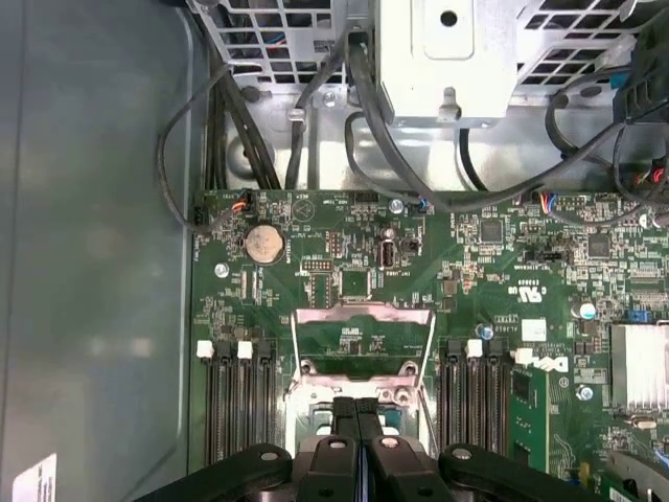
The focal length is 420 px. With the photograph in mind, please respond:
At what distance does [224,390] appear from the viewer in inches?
8.72

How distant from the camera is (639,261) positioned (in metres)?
0.222

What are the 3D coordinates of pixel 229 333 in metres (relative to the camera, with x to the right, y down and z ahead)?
(-0.055, 0.042, 0.223)

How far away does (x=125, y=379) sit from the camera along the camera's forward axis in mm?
162

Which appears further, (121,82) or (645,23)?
(645,23)

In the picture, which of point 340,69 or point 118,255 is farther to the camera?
point 340,69

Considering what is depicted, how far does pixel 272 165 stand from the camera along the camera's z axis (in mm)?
239

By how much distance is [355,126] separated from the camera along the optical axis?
0.794ft

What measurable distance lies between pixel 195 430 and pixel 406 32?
212 mm

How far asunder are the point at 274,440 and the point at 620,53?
260 mm

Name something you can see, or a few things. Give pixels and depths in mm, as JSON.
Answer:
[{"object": "cpu cover", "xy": [364, 314], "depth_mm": 218}]

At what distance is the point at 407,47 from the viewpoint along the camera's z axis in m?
0.146

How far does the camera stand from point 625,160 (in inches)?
8.81

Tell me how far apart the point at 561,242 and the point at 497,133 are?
72 mm

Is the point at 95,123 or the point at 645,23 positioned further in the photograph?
the point at 645,23

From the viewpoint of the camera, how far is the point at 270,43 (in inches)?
7.71

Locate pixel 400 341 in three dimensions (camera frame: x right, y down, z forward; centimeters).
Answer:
(3.7, 4.6, 22.2)

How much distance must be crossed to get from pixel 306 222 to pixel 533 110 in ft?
0.491
